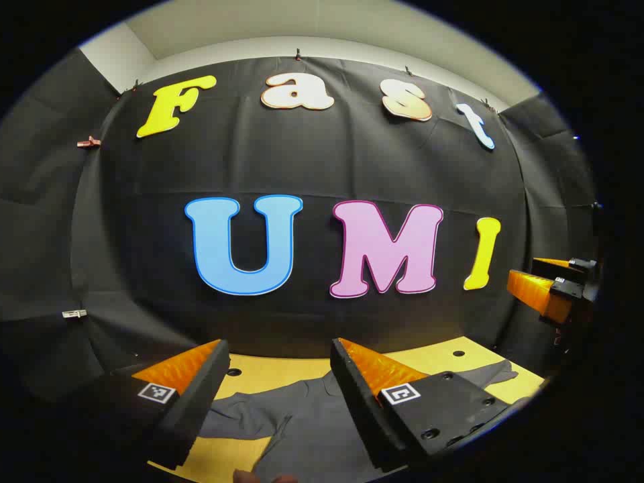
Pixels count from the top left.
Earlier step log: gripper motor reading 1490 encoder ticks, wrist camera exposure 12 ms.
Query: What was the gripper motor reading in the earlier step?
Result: The gripper motor reading was 1490 encoder ticks.
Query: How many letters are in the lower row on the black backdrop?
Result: Three letters
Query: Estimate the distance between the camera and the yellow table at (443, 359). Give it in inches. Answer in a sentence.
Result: From the viewpoint of this photo, the yellow table at (443, 359) is 24.5 in away.
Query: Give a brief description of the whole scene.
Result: A fisheye view shows a black cloth backdrop with colourful letters spelling "Fast UMI". In front of it, a dark grey garment lies on a yellow wooden surface. Black and orange gripper fingers with square printed markers reach in from the bottom, and another similar gripper is at the right.
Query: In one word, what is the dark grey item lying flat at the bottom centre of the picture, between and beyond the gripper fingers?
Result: Shirt
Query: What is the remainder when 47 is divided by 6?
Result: Five
